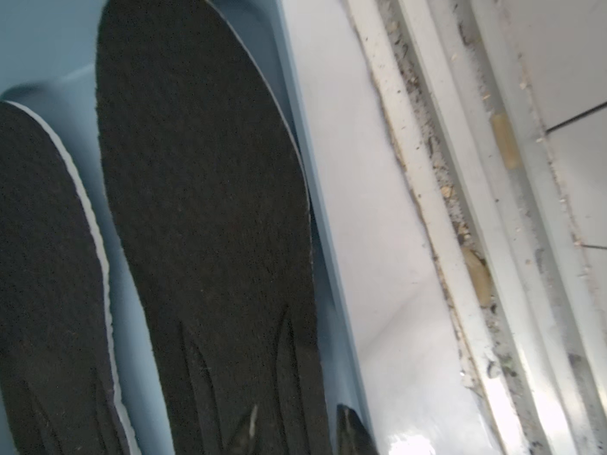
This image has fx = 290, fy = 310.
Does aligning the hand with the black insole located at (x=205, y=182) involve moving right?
No.
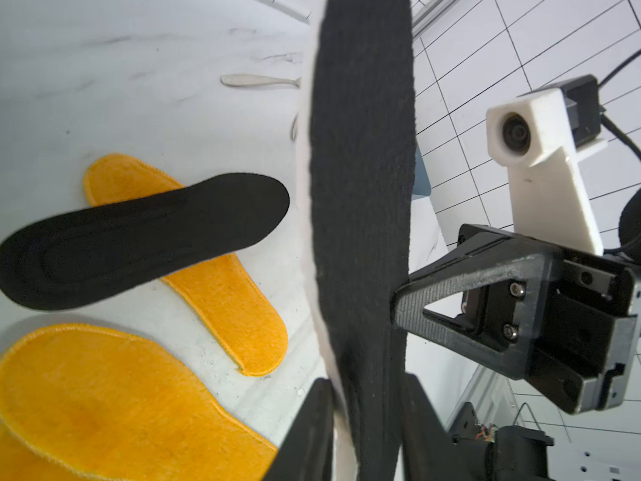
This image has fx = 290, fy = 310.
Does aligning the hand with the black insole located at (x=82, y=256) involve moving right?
No.
